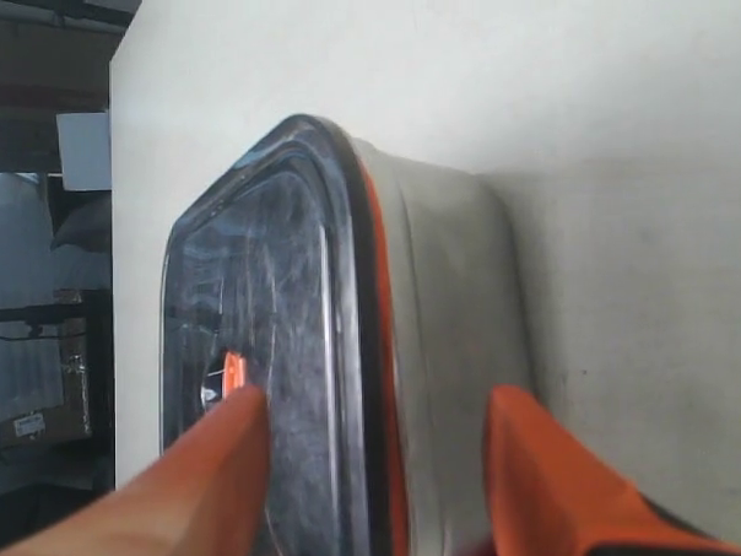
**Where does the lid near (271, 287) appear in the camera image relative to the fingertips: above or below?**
Above.

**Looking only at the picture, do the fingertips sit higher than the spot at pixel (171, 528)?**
Yes.

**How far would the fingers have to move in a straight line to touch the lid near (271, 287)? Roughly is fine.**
Approximately 6 cm.

